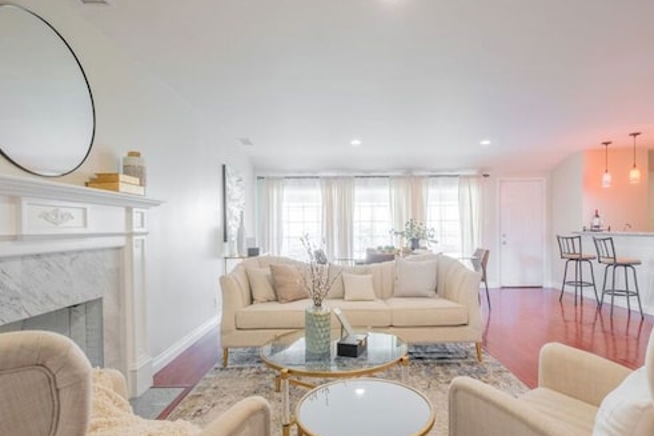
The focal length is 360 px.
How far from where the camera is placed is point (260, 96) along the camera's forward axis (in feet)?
11.8

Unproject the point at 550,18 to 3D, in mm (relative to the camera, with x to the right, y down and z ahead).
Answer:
(1373, -1216, 2175)

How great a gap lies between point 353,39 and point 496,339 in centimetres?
312

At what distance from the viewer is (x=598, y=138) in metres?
4.97

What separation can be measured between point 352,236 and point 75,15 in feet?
17.2

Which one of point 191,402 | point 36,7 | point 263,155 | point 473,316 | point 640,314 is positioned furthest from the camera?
point 263,155

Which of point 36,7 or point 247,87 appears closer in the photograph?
point 36,7

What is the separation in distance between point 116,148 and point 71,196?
751 mm

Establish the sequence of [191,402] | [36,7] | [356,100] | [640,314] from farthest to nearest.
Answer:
1. [640,314]
2. [356,100]
3. [191,402]
4. [36,7]

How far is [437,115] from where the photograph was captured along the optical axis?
409 centimetres

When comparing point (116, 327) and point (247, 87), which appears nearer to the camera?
point (116, 327)

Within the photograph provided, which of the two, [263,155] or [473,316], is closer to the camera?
[473,316]

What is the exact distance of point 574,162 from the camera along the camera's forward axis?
5.96 m

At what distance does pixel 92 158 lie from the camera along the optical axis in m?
2.42

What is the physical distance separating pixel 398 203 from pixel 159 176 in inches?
182

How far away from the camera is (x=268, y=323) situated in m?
3.03

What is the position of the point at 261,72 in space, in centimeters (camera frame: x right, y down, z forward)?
(-52, -118, 306)

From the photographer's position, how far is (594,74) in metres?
2.93

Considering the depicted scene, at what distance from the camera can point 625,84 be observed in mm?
3130

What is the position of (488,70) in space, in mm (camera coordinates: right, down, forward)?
(1326, -1203, 2925)

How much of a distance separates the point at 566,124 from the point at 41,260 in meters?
5.26

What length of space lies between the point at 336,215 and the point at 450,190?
7.49 ft

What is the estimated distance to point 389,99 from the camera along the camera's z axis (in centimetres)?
360
